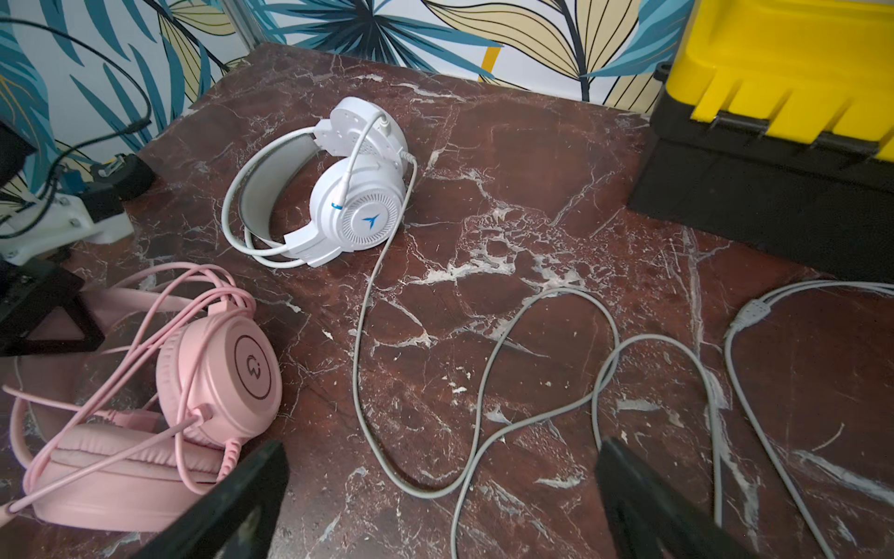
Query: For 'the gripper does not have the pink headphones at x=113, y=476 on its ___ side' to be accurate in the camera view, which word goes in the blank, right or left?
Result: right
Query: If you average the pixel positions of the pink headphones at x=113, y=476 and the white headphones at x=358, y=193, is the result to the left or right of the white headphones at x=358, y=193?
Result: left
